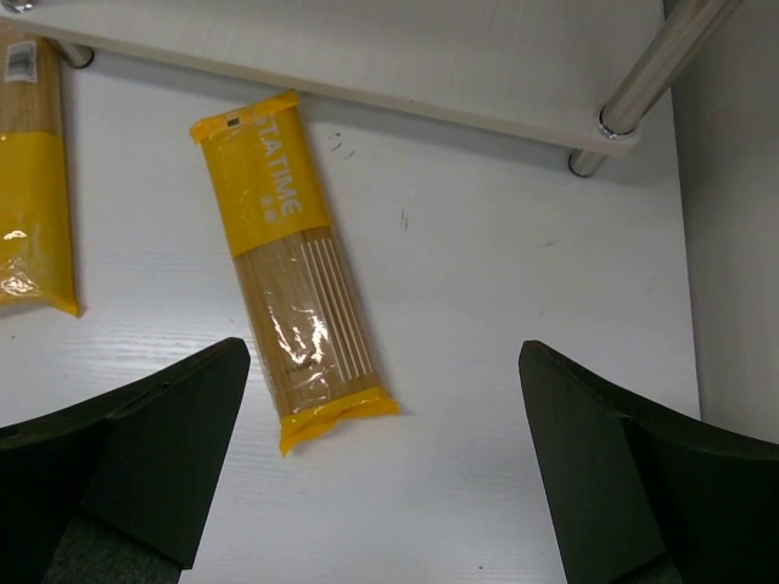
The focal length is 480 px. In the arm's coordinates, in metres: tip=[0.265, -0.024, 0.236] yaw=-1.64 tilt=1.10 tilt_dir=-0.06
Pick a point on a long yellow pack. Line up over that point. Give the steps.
Long yellow pack: pixel (296, 282)
Where the gripper would land: (399, 380)
Gap right in the image ≈ -0.077 m
Gap up in the image ≈ 0.072 m
Image right, in the arm's axes = (cos(yaw), sin(yaw)) = (cos(-1.64), sin(-1.64)) = (-0.069, -0.998)
Image up, in the arm's axes = (-sin(yaw), cos(yaw)) = (0.998, -0.069)
Move = gap right × image right + gap up × image up = -0.077 × (-0.069, -0.998) + 0.072 × (0.998, -0.069) = (0.077, 0.072) m
Target = tip + move = (0.265, -0.024) + (0.077, 0.072) = (0.342, 0.048) m
Distance to move = √(0.077² + 0.072²) = 0.105 m
Lined up before moving (within 0.02 m)? 0.105 ≥ 0.02, so no
